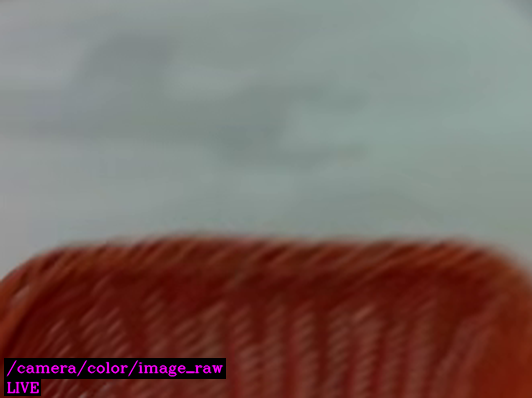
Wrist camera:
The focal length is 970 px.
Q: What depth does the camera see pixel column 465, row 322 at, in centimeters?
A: 34.0 cm.
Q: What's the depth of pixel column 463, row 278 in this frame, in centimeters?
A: 33.3 cm.
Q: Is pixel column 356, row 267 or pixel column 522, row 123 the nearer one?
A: Pixel column 356, row 267.
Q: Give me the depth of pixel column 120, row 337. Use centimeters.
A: 35.1 cm.
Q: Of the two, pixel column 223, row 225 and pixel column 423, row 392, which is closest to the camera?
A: Pixel column 423, row 392.
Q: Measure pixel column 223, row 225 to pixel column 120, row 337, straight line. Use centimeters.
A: 15.5 cm.
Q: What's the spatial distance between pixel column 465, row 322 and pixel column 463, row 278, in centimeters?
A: 1.7 cm.
